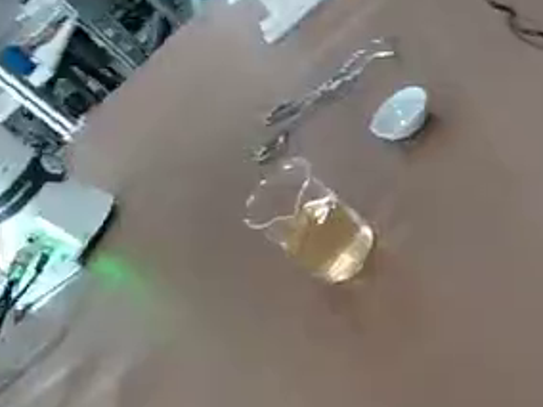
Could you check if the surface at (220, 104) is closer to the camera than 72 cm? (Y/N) N
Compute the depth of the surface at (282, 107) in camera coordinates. approximately 104.3 cm
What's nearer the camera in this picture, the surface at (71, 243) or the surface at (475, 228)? the surface at (475, 228)
